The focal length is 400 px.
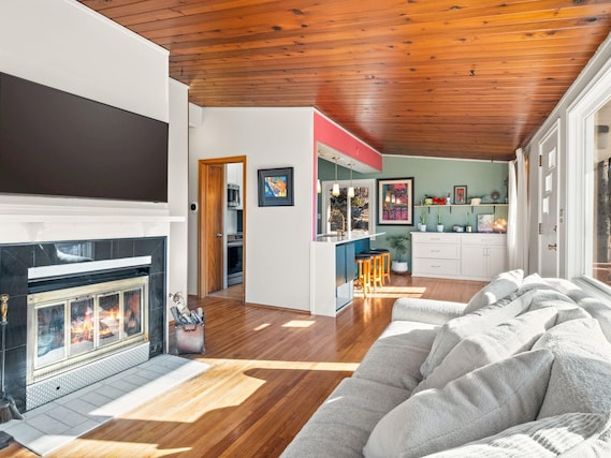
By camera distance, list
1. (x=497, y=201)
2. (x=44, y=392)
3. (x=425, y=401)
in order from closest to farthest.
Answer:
(x=425, y=401) → (x=44, y=392) → (x=497, y=201)

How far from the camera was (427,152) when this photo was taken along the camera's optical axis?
7702 millimetres

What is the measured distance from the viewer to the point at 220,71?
150 inches

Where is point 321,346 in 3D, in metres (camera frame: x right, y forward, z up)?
(0.14, 3.61, -1.07)

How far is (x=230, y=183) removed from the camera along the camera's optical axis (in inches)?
277

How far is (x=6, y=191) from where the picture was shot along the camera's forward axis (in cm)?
223

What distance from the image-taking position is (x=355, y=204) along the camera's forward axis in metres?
8.83

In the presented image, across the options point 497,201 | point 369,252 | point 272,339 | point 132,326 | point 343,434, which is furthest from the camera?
point 497,201

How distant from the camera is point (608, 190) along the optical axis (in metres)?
2.72

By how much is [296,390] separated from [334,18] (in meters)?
2.44

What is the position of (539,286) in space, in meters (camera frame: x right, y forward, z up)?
(1.39, 2.38, -0.34)

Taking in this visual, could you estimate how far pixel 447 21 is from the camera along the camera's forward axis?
2388 mm

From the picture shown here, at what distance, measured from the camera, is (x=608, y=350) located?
1.21 m

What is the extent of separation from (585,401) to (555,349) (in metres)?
0.32

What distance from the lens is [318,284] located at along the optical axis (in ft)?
15.9

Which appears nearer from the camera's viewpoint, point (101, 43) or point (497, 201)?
point (101, 43)

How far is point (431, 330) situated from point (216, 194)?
4.31 metres

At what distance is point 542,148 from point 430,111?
145cm

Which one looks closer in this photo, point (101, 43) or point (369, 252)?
point (101, 43)

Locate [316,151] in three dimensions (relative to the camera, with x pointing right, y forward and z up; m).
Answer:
(0.13, 4.97, 0.97)

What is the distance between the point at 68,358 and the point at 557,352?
2.75 m

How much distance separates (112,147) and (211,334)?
203cm

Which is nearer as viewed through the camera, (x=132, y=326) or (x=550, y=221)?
(x=132, y=326)
